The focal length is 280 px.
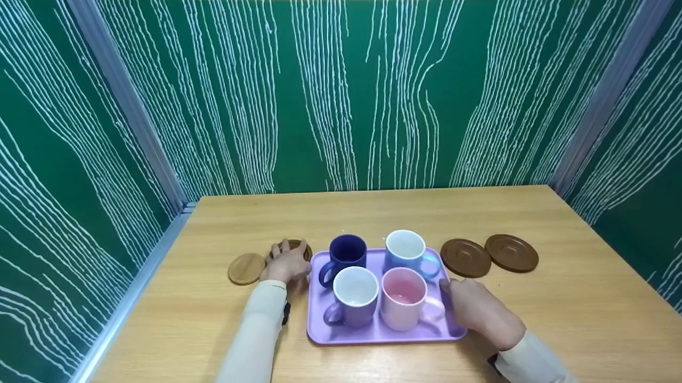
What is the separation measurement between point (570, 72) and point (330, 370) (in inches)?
34.01

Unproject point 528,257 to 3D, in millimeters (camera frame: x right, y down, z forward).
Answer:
(463, 146, 647)

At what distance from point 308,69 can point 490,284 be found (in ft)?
2.108

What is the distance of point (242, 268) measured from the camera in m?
0.676

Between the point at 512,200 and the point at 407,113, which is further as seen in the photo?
the point at 512,200

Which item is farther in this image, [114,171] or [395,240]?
[114,171]

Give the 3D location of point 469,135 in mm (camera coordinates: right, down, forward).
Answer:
(399, -163, 790)

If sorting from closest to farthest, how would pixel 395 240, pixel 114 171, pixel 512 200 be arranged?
pixel 395 240 → pixel 114 171 → pixel 512 200

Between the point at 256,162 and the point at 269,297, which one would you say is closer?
the point at 269,297

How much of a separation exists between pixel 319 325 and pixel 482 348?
295 millimetres

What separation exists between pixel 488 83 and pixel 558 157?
1.147 feet

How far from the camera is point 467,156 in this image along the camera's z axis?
832 millimetres

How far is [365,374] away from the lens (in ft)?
1.603

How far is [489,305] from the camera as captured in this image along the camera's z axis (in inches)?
18.03

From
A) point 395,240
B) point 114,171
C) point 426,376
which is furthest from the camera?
point 114,171

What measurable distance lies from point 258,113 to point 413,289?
1.872ft

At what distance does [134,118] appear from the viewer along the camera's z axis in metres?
0.745

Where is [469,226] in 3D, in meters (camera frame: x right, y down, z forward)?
(0.373, 0.087, 0.740)

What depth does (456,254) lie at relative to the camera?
0.666 metres

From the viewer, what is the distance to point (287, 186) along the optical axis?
2.985ft

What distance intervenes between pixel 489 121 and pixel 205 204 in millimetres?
870

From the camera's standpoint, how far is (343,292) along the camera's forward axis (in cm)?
50.1

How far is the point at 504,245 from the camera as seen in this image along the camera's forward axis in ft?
2.235
